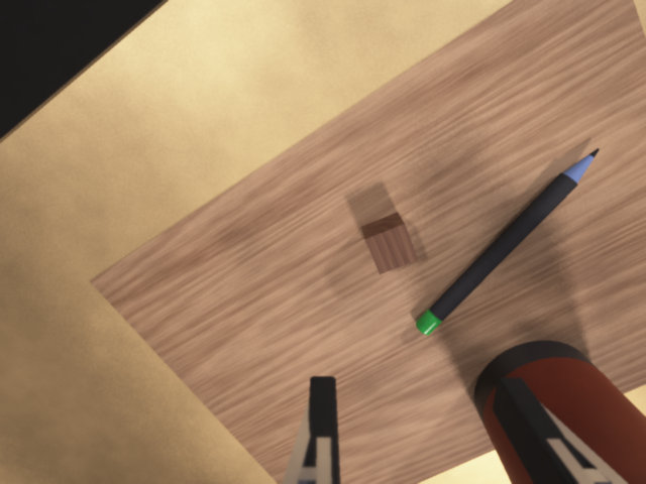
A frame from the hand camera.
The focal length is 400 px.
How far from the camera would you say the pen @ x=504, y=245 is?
0.188 m
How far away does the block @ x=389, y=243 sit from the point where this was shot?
0.177 m
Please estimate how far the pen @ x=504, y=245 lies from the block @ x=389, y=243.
0.057 m
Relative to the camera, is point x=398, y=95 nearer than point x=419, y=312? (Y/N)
Y
